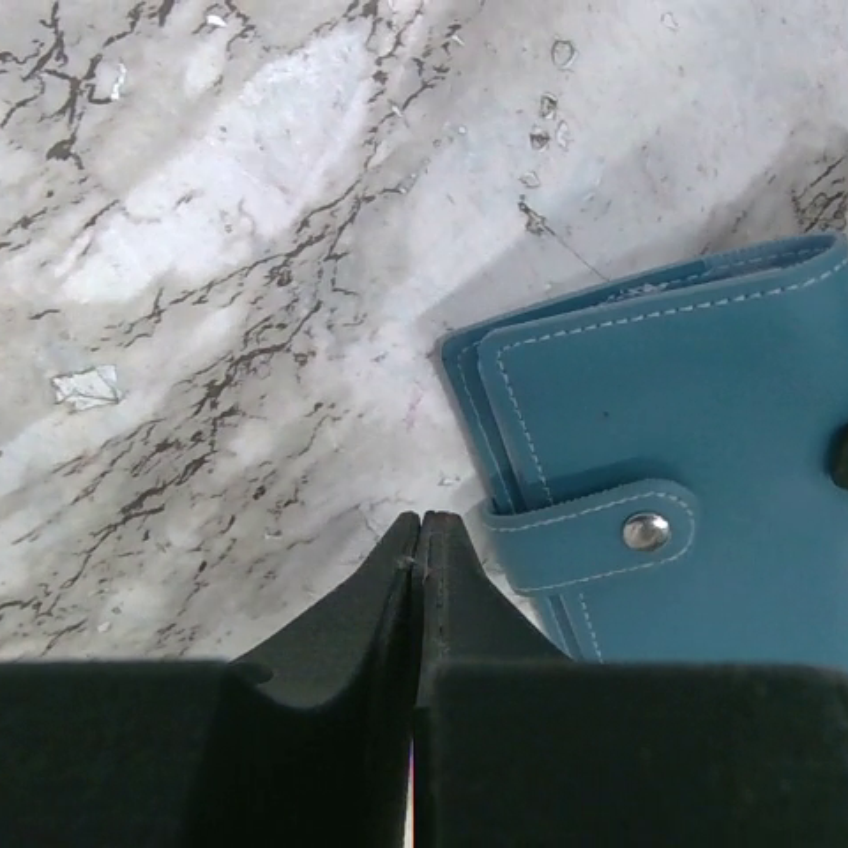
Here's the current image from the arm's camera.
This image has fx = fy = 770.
After spinning the image a half circle, would the card holder at 712,424 lie right or left of centre? -> left
If the strap at 589,541 were pushed directly away from the centre of the photo, which way would it move in the image, left or right? -> right
